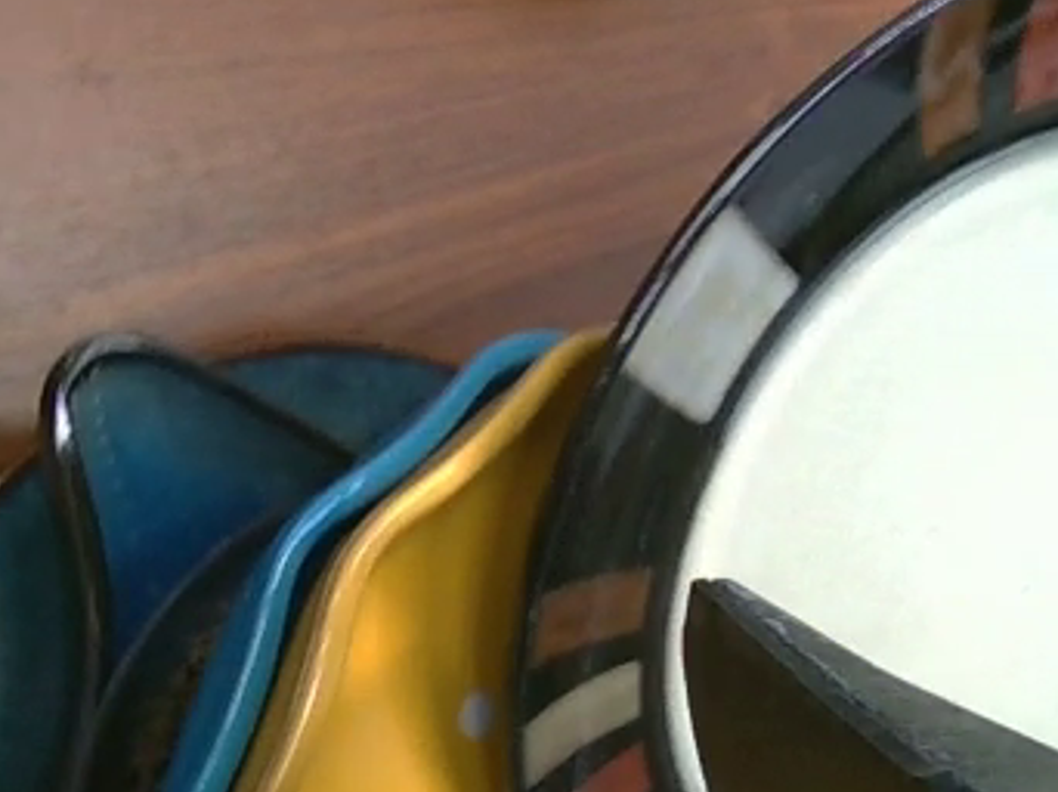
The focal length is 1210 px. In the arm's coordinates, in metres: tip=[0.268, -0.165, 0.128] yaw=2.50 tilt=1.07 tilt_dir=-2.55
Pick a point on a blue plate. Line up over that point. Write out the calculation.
Blue plate: pixel (224, 719)
Where the gripper would land: (220, 599)
Gap right in the image: about -0.002 m
Gap up in the image: about -0.015 m
Image right, in the arm's axes = (cos(yaw), sin(yaw)) = (cos(2.50), sin(2.50)) = (-0.801, 0.598)
Image up, in the arm's axes = (-sin(yaw), cos(yaw)) = (-0.598, -0.801)
Move = gap right * image right + gap up * image up = -0.002 * (-0.801, 0.598) + (-0.015) * (-0.598, -0.801) = (0.011, 0.011) m
Goal = tip + move = (0.268, -0.165) + (0.011, 0.011) = (0.279, -0.154) m
Distance to move = sqrt(0.011^2 + 0.011^2) = 0.016 m
Lined up before the move (within 0.02 m)? 0.016 < 0.02, so yes
